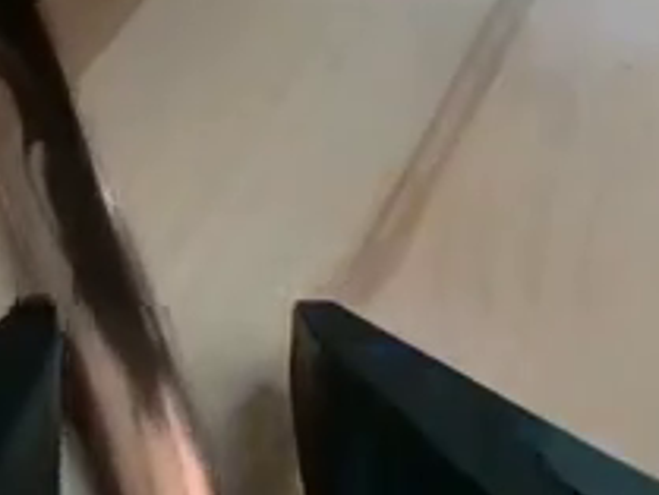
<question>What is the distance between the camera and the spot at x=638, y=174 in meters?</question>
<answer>0.140</answer>
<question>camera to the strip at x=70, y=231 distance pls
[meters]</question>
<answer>0.115</answer>
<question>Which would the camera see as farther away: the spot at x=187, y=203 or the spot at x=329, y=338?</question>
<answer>spot at x=187, y=203</answer>
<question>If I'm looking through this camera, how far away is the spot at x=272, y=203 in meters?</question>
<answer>0.126</answer>
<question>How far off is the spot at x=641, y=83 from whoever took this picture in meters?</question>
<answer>0.147</answer>
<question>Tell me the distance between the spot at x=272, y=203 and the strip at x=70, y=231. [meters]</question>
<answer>0.025</answer>
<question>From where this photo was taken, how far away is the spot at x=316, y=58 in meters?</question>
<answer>0.139</answer>
